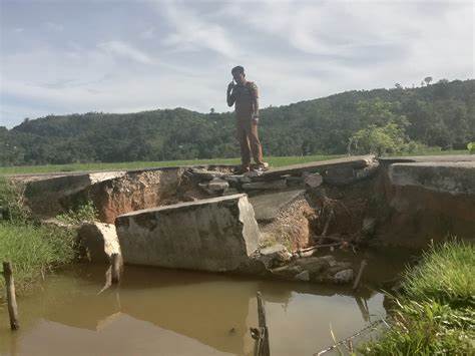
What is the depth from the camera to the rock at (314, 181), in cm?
729.3
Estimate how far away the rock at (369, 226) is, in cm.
656.6
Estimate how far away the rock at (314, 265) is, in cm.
537.9
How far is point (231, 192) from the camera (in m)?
7.764
